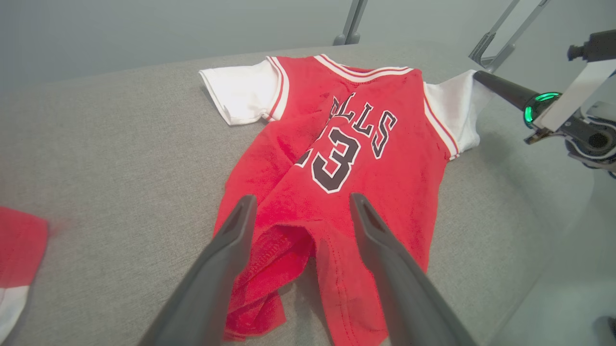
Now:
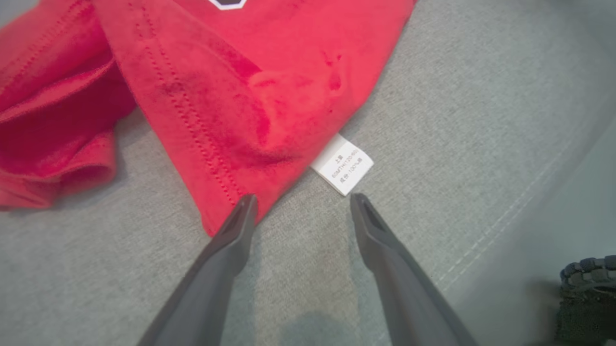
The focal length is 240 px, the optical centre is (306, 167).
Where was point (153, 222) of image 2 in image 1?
out of view
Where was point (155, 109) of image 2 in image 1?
[327, 296]
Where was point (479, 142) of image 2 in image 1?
[472, 303]
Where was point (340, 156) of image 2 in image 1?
hidden
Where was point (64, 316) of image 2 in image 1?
out of view
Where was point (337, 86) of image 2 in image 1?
hidden
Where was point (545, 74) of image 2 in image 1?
[512, 250]
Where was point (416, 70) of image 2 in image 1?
[442, 247]
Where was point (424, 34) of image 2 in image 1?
[448, 217]
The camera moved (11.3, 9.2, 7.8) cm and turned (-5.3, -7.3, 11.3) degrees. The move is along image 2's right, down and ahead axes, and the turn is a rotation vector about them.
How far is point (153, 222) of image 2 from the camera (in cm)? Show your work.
Same point in image 1: out of view, so can't triangulate
Estimated depth ≈ 10.4 cm
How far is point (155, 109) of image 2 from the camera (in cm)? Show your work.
Same point in image 1: (327, 296)
Lens distortion: small
Without the rotation = (327, 296) rotated by (5.3, 7.3, -11.3) degrees = (379, 262)
Disparity in x = 379 - 155 = 224 px
Pixels from centre = 379 - 306 = 73 px
Depth = (focal length × move right - pixels from centre × move ahead) / disparity = (240 × 11.3 - 73 × 7.8) / 224 = (2712 - 569.4) / 224 = 2142.6 / 224 = 9.6 cm
